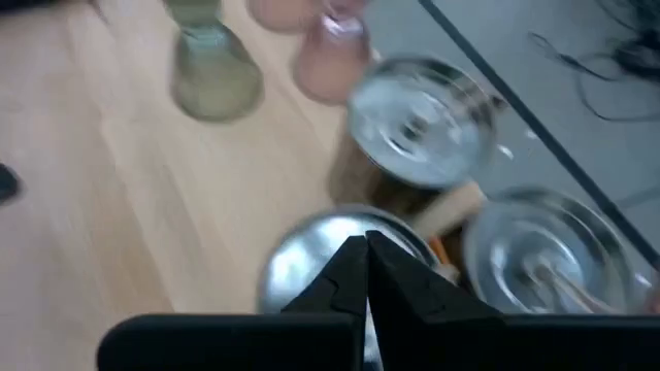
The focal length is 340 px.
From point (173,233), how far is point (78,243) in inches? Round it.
I'd say 4 inches.
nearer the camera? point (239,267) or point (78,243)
That would be point (239,267).
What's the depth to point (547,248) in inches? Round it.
Roughly 6 inches.
